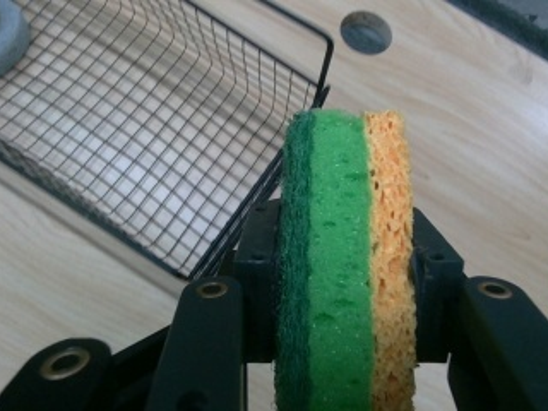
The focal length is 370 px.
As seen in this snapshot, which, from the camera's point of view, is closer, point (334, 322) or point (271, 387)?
point (334, 322)

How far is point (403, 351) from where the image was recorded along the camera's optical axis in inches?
2.68

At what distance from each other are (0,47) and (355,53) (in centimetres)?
27.8

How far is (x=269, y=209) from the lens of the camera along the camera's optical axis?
0.351ft

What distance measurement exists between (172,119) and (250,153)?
0.068m

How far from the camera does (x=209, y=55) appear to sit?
1.041 feet

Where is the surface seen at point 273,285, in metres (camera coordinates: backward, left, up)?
(-0.077, 0.000, -0.016)

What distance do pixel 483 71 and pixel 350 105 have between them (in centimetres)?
14.1

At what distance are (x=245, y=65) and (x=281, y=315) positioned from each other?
281mm

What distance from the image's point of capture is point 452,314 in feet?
0.239

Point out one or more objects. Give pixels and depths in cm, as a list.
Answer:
- green-and-yellow scouring sponge (345,257): 7.2 cm

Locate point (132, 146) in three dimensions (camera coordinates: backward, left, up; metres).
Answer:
(-0.291, 0.107, 0.045)

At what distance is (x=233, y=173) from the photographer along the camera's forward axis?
0.290 metres

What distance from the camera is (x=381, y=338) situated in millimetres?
68

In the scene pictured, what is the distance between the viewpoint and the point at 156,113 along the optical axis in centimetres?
30.0

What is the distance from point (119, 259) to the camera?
26.8 cm

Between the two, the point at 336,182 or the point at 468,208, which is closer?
the point at 336,182

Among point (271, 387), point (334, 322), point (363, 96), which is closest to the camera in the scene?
point (334, 322)
